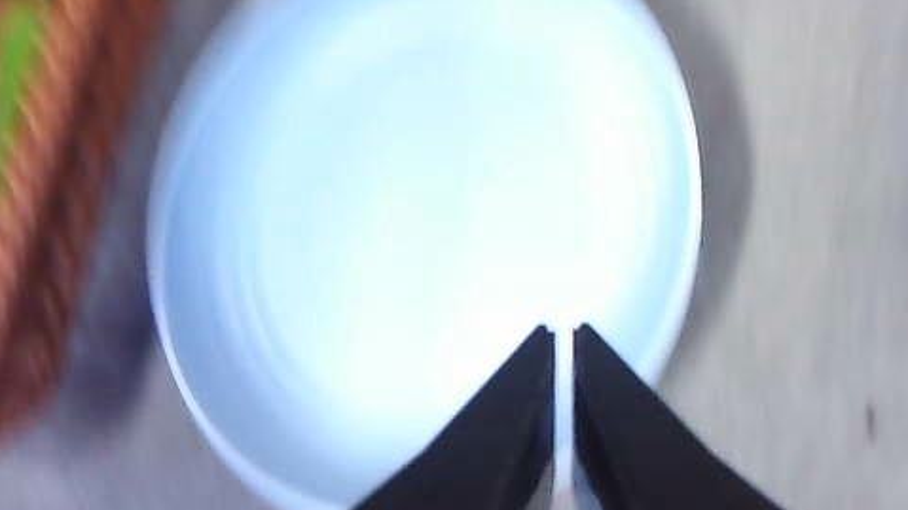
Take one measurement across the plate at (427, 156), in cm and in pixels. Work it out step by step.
Physical size ≈ 19.5 cm
Edges: (154, 303), (679, 74)
Size in the image = sqrt((679 - 154)^2 + (303 - 74)^2) = 573 px
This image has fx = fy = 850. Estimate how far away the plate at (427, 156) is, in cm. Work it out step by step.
Distance from the camera = focal length * physical size / size in the image = 850 * 19.5 / 573 = 28.9 cm
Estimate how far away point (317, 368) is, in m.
0.300
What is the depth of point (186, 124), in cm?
31.2
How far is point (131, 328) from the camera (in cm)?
33.5
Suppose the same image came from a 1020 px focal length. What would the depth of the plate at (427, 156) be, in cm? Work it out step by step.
Distance from the camera = focal length * physical size / size in the image = 1020 * 19.5 / 573 = 34.7 cm
